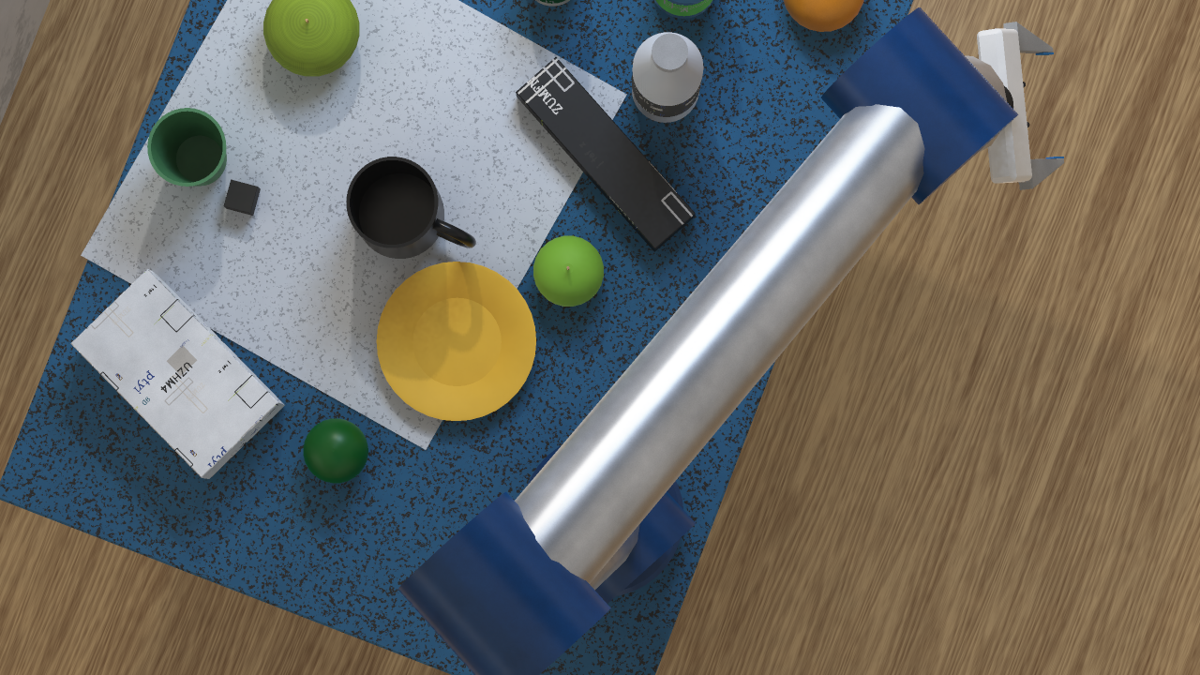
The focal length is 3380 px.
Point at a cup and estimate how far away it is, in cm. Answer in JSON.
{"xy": [187, 148], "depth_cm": 299.5}
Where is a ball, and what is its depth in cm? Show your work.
Location: (336, 450)
Opposite edges: (303, 450), (367, 450)
Size in pixels = 367 - 303 = 64 px
Physical size ≈ 5.6 cm
Distance from the camera = focal length × physical size / size in pixels = 3380 × 5.6 / 64 = 295.8 cm
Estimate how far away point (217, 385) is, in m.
2.927
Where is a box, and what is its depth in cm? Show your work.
Location: (177, 374)
Opposite edges: (110, 305), (244, 443)
Size in pixels = √((244 - 110)² + (443 - 305)²) = 192 px
Physical size ≈ 16.7 cm
Distance from the camera = focal length × physical size / size in pixels = 3380 × 16.7 / 192 = 294.0 cm
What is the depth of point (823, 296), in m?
2.638
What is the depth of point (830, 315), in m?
3.748
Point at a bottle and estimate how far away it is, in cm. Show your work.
Location: (667, 77)
Opposite edges: (632, 77), (701, 77)
Size in pixels = 701 - 632 = 69 px
Physical size ≈ 5.9 cm
Distance from the camera = focal length × physical size / size in pixels = 3380 × 5.9 / 69 = 289.0 cm
